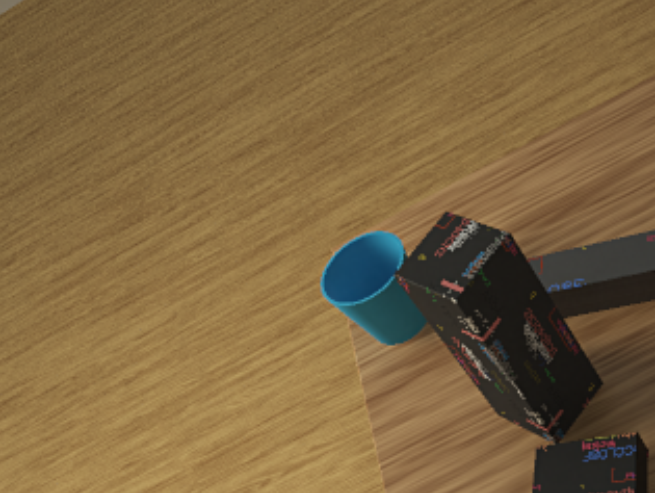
What depth would a depth sensor at the camera report for the box seen at (589, 489) in mm?
892

quick check: the cup seen at (364, 277) or the spot at pixel (202, 487) closer to cam?
cup seen at (364, 277)

Depth of the spot at pixel (485, 350) from the viewer in mm?
896

Quick one: depth of the spot at pixel (213, 304) in mm?
2456

How far off is the cup seen at (364, 277) from the spot at pixel (161, 169) in mm?
1818

Is the spot at pixel (454, 331) in front of the spot at pixel (161, 169), as seen from the camera?
yes

